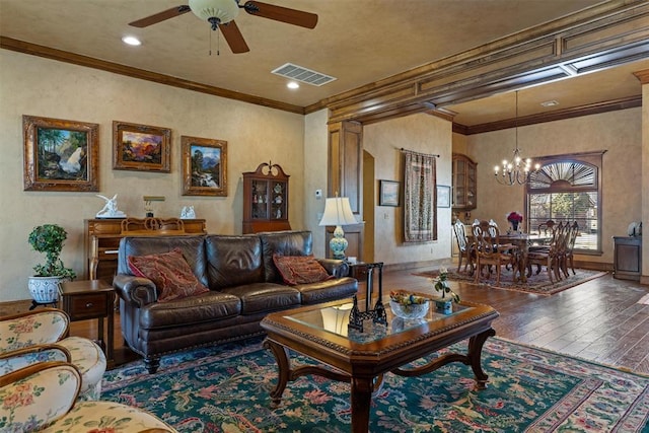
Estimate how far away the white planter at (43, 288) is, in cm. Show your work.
Edges: (28, 279), (63, 279)
Actual size ≈ 39.1 cm
Size in the image = 63 − 28 = 35 px
Focal length ≈ 390 px
Depth = focal length × actual size ÷ size in the image = 390 × 39.1 ÷ 35 = 435.7 cm
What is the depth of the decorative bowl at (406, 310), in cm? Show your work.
Edges: (390, 309), (428, 310)
Actual size ≈ 23.9 cm
Size in the image = √((428 − 390)² + (310 − 309)²) = 38 px
Depth = focal length × actual size ÷ size in the image = 390 × 23.9 ÷ 38 = 245.3 cm
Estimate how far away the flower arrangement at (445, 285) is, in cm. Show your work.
Edges: (441, 267), (457, 303)
Actual size ≈ 26.8 cm
Size in the image = √((457 − 441)² + (303 − 267)²) = 39 px
Depth = focal length × actual size ÷ size in the image = 390 × 26.8 ÷ 39 = 268.0 cm
